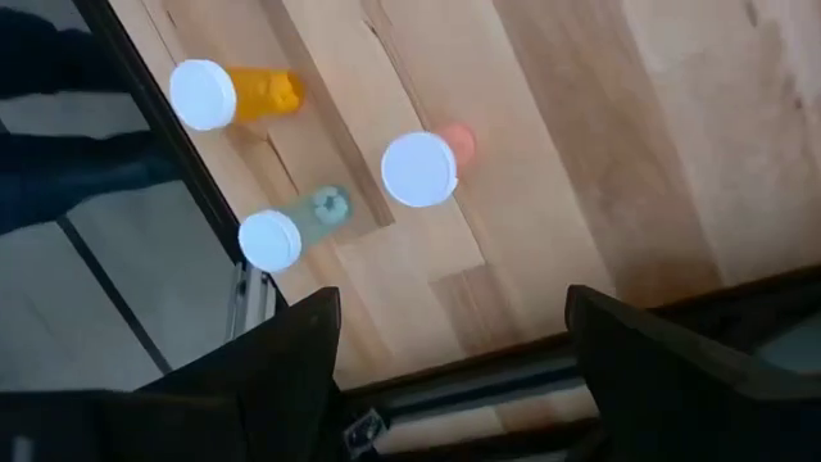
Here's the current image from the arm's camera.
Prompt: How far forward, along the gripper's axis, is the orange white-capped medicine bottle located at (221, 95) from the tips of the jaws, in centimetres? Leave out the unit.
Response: 7.1

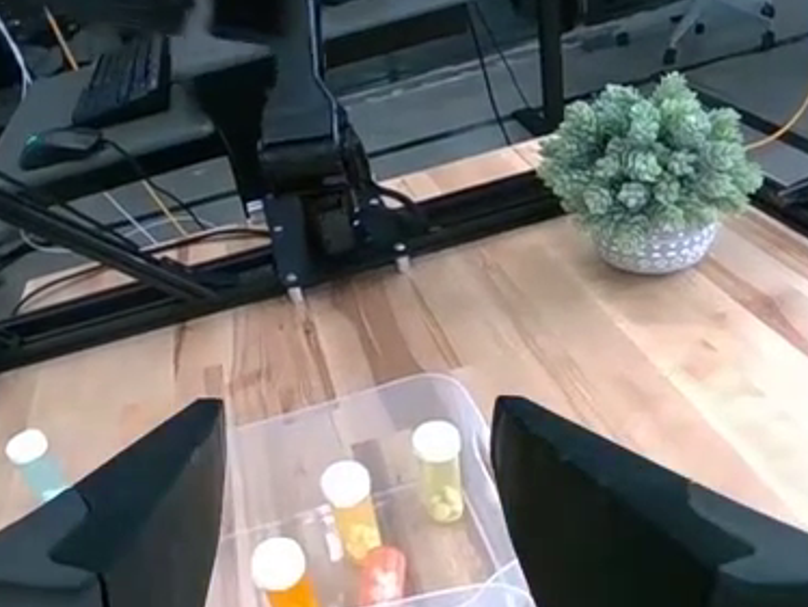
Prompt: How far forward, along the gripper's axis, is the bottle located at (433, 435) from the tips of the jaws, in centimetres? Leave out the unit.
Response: 24.8

